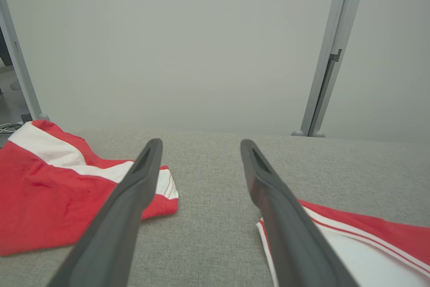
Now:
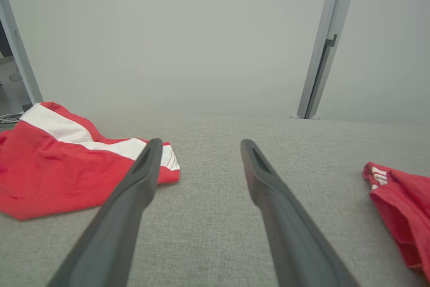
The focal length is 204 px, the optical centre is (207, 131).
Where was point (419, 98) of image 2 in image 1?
[426, 114]
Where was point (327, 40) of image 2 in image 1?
[331, 55]
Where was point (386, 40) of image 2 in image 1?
[392, 55]
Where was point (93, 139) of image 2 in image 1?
[86, 162]
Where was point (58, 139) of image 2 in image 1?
[48, 163]
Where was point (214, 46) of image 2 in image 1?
[216, 59]
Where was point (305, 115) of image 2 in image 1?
[309, 131]
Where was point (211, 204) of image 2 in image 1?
[213, 240]
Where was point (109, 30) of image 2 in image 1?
[110, 42]
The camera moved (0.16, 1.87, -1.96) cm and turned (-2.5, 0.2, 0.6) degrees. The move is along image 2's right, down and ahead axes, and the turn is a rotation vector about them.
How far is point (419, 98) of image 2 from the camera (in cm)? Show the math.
In image 1: (426, 114)
Lens distortion: too large to triangulate
Estimated depth ≈ 62.3 cm
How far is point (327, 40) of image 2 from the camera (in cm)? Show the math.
In image 1: (331, 55)
Lens distortion: small
Without the rotation = (331, 55) rotated by (2.5, -0.2, -0.6) degrees = (331, 44)
Disparity in x = 331 − 327 = 4 px, too small to triangulate
Estimated depth ≈ 58.8 cm
